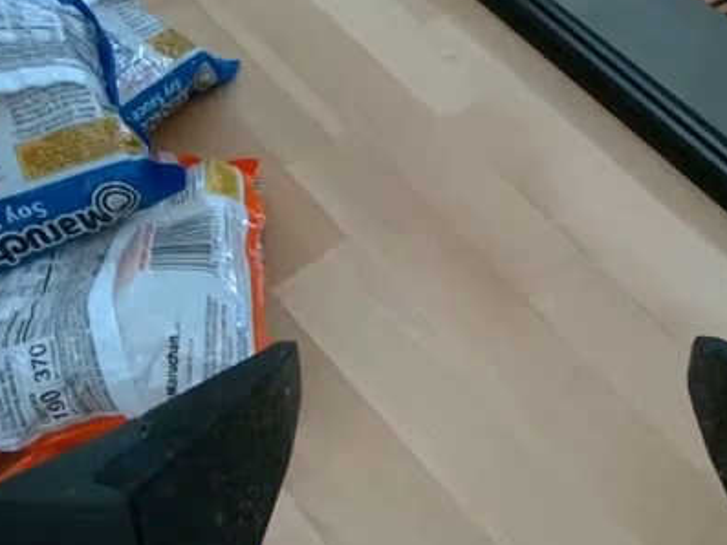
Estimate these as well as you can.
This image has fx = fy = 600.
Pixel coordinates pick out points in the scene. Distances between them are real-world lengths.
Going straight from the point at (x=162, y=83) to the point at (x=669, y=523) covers 30 cm.
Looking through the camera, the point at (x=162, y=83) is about 29 cm away.
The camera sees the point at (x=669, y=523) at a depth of 24 cm.
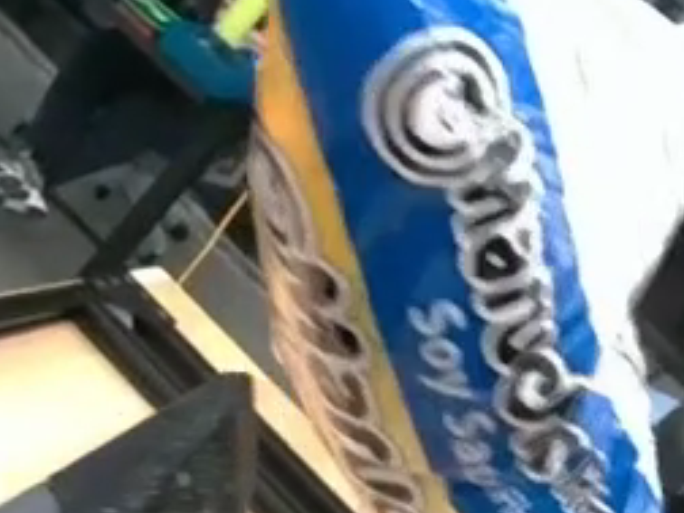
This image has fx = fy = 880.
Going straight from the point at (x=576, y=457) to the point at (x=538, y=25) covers 6 cm.
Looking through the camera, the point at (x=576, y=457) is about 12 cm away.
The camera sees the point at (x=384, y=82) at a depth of 9 cm.
